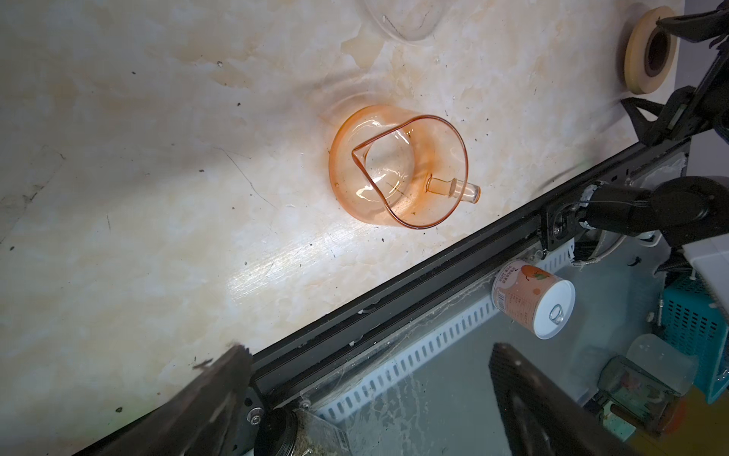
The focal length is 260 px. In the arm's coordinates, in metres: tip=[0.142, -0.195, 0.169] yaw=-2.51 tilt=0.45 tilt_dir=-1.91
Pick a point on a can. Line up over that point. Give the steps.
Can: at (532, 295)
Spot straight below the gripper: (301, 238)
Gap right in the picture ≈ 0.260 m
Gap up in the picture ≈ -0.083 m
Picture right, in the arm's axes = (cos(yaw), sin(yaw)) = (cos(-2.51), sin(-2.51)) = (-0.807, -0.590)
Picture up, in the arm's axes = (-sin(yaw), cos(yaw)) = (0.590, -0.807)
Move = gap right * picture right + gap up * picture up = 0.260 * (-0.807, -0.590) + (-0.083) * (0.590, -0.807) = (-0.259, -0.086) m
Target = tip + move = (0.142, -0.195) + (-0.259, -0.086) = (-0.117, -0.281) m
Length of the move = sqrt((-0.259)^2 + (-0.086)^2) = 0.273 m
Lined up already (within 0.02 m)? 0.273 >= 0.02, so no
